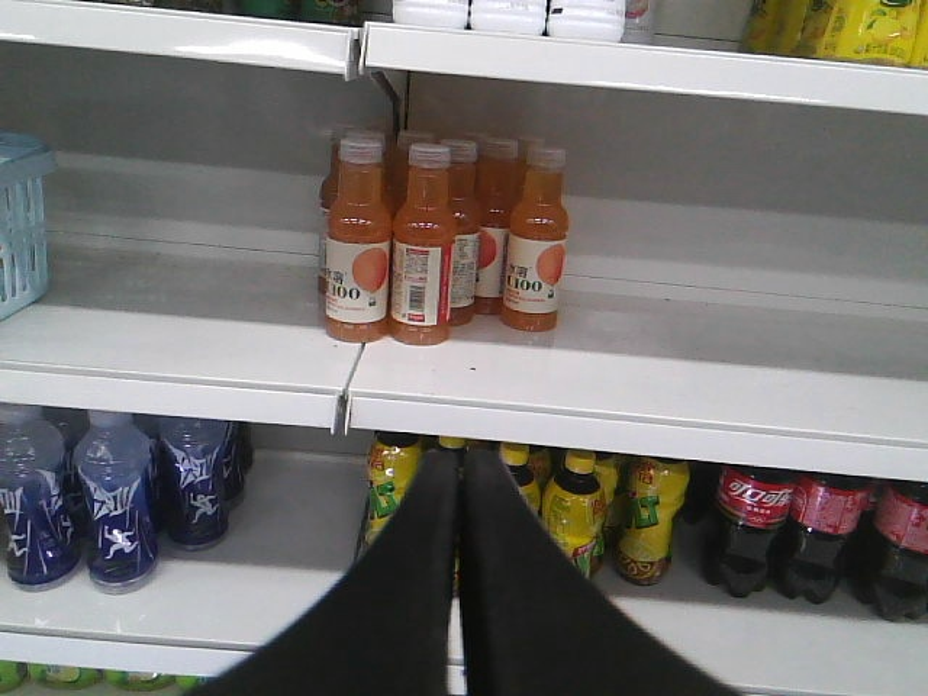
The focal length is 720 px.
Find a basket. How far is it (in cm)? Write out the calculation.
Pixel: (26, 160)
Endpoints: (27, 137), (27, 305)
Span in pixels = 305 - 137 = 168 px
Physical span: about 16.8 cm
Depth = focal length * physical span / span in pixels = 720 * 16.8 / 168 = 72.0 cm
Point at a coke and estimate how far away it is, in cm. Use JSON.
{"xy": [756, 496], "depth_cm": 80.8}
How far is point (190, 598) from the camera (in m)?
0.793
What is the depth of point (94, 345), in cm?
67.1
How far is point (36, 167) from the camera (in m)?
0.686
